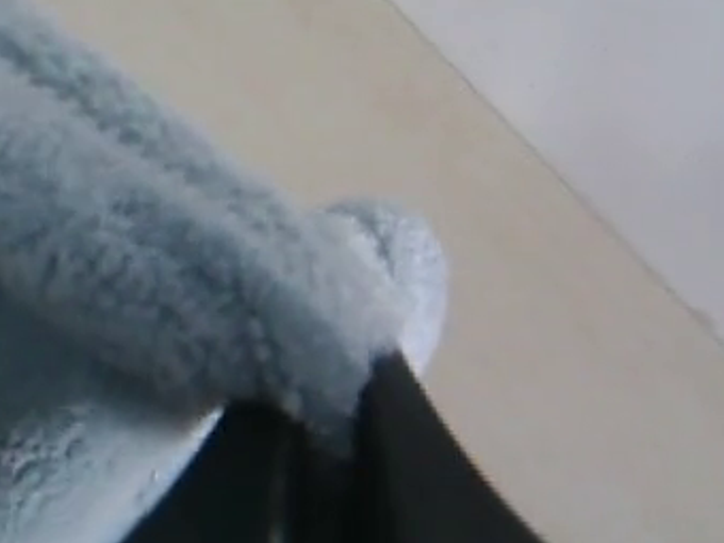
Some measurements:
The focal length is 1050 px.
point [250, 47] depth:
33.5 inches
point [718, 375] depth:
31.2 inches
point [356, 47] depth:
35.2 inches
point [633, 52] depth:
30.3 inches
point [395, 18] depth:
37.1 inches
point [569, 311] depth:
30.8 inches
